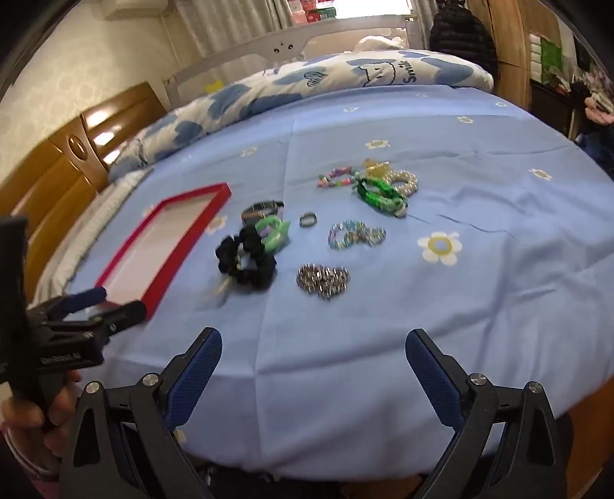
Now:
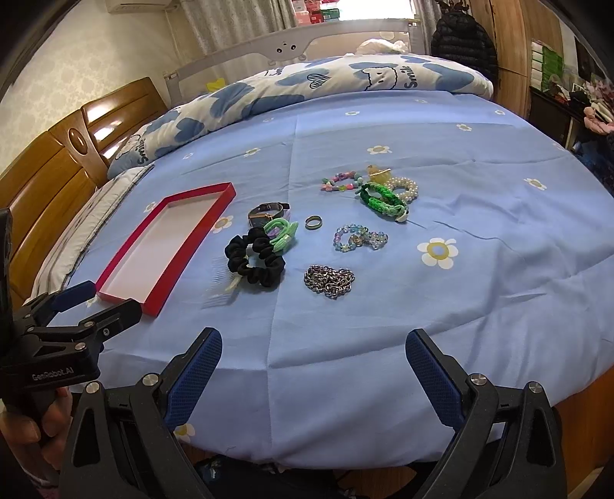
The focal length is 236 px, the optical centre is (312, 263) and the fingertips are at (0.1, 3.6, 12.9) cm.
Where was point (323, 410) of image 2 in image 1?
[318, 418]
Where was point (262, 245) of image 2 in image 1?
[252, 245]
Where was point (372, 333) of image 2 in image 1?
[370, 336]
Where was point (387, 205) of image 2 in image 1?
[385, 199]
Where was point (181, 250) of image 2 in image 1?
[175, 251]
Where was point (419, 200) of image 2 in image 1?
[419, 194]
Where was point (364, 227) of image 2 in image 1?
[361, 222]
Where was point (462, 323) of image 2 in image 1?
[468, 324]
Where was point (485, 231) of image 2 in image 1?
[490, 224]
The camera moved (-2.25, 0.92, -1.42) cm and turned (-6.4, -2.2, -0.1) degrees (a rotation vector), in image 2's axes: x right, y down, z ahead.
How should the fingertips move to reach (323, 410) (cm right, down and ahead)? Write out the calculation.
Same point in image 1: (318, 418)
Lens distortion: too large to triangulate
Depth: about 16.0 cm
Right of the camera: about 0.9 cm
Down from the camera: about 11.6 cm
Offset = (right, down, depth) - fingertips = (0.9, 11.6, 16.0) - (0.1, 3.6, 12.9) = (0.8, 8.0, 3.1) cm
Between the fingers? no
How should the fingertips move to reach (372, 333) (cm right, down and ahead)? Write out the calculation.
Same point in image 1: (370, 336)
Lens distortion: too large to triangulate
Depth: about 19.2 cm
Right of the camera: about 5.2 cm
Down from the camera: about 6.1 cm
Offset = (right, down, depth) - fingertips = (5.2, 6.1, 19.2) - (0.1, 3.6, 12.9) = (5.1, 2.5, 6.3) cm
Between the fingers? no
